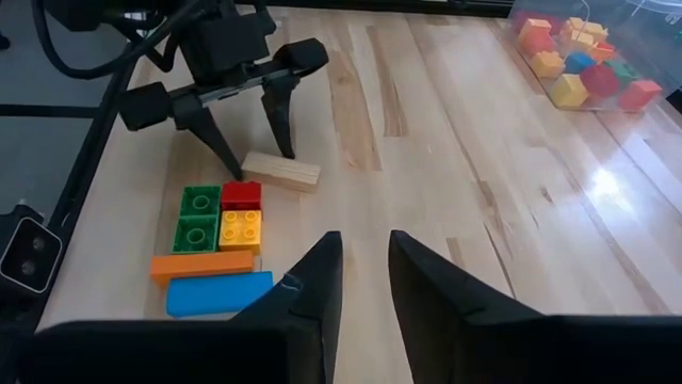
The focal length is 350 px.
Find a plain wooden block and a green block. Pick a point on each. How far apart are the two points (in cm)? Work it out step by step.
Plain wooden block: pixel (271, 170), depth: about 32.9 cm
Green block: pixel (195, 240), depth: about 27.6 cm
Difference across the image: about 7.7 cm
Depth difference = 32.9 - 27.6 = 5.3 cm
Total distance = sqrt(difference across the image^2 + depth difference^2) = sqrt(7.7^2 + 5.3^2) = 9.3 cm
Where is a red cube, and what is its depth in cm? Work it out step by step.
Location: (240, 196)
Edges: (221, 195), (261, 195)
Size in pixels = 261 - 221 = 40 px
Real size: about 3.3 cm
Depth = focal length * real size / size in pixels = 350 * 3.3 / 40 = 28.9 cm
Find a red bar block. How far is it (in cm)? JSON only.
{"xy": [643, 90], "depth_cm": 44.2}
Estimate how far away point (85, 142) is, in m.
0.336
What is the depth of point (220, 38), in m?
0.267
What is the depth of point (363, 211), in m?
0.327
